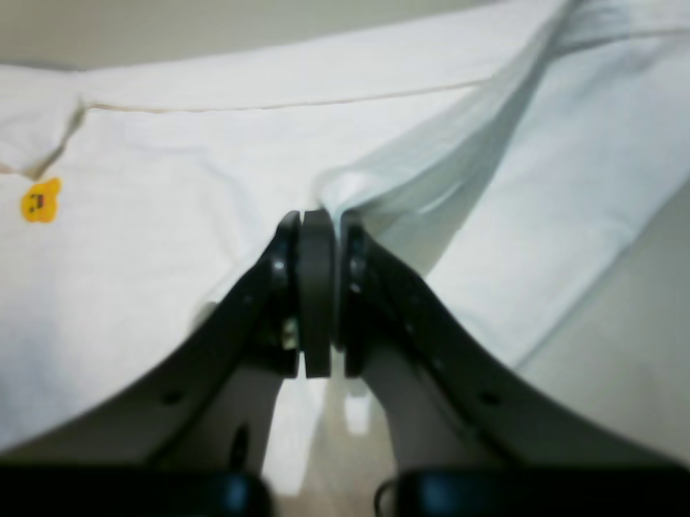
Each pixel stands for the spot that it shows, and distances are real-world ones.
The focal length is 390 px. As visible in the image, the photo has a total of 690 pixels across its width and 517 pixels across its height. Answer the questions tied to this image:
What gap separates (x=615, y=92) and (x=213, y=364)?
0.233m

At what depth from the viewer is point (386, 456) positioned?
18.7 centimetres

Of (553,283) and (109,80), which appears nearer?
(553,283)

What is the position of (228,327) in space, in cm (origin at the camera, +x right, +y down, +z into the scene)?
(-2.2, 1.3, 7.6)

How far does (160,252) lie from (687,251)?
0.276 meters

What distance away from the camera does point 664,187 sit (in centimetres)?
18.7

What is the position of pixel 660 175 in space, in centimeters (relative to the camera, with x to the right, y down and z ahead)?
(15.6, -4.1, 18.9)

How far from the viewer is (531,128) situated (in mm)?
196

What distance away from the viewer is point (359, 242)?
0.099m

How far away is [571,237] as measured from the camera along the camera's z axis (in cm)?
19.1

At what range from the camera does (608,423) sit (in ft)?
0.559

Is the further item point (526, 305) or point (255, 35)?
point (255, 35)

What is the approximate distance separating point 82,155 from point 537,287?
0.294 meters

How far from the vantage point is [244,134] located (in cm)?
24.5

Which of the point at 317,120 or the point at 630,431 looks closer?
the point at 630,431

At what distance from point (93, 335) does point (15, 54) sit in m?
0.243

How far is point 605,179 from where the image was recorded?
195 mm
